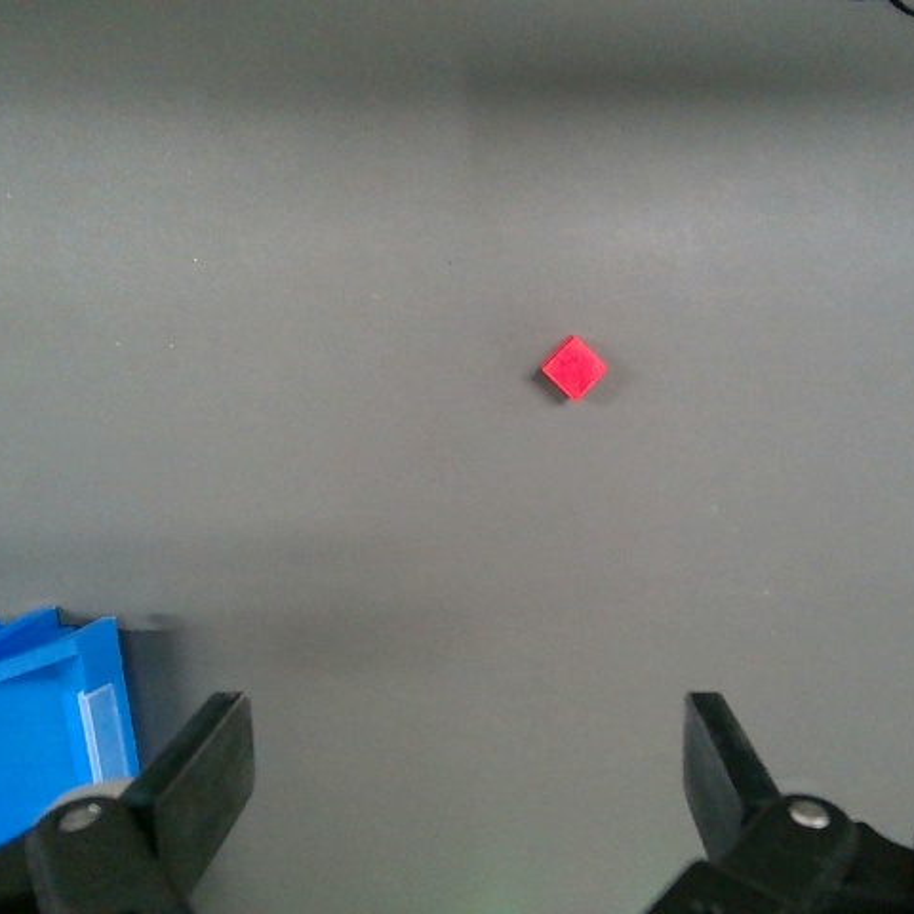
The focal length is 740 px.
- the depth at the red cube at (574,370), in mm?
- Approximately 565 mm.
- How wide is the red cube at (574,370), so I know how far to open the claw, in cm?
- Approximately 3.9 cm.
